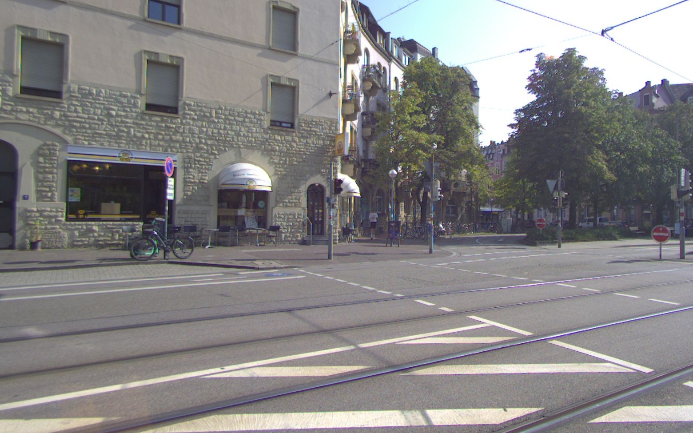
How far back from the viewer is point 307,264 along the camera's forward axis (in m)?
14.0

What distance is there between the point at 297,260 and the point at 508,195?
41818 millimetres

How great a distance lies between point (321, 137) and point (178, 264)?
391 inches

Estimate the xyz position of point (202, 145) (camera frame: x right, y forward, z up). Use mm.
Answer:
(-5925, 18480, 2832)

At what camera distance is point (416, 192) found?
4376 cm

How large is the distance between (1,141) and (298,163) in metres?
10.7

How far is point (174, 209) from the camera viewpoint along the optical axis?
1800 centimetres

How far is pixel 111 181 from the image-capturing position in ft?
71.5

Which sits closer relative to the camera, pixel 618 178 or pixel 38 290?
pixel 38 290

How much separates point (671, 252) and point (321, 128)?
52.3 feet

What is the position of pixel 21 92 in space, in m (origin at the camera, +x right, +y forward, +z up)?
(-11.04, 15.61, 4.07)

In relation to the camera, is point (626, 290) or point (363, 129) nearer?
point (626, 290)

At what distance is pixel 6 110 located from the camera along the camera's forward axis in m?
15.5

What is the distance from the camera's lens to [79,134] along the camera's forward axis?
646 inches

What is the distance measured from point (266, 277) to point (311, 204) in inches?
418

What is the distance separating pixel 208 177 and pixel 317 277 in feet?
32.6

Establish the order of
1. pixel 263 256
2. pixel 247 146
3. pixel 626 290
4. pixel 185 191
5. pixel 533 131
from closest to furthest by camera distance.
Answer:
pixel 626 290 → pixel 263 256 → pixel 185 191 → pixel 247 146 → pixel 533 131

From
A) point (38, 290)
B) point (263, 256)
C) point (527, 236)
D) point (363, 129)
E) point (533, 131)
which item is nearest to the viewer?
point (38, 290)

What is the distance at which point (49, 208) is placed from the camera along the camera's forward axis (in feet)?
52.6

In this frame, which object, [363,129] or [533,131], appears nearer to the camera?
[533,131]

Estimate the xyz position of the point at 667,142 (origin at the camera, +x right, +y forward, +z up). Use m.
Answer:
(25.26, 32.67, 5.58)

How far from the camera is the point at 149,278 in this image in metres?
10.8

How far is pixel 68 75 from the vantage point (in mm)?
16242
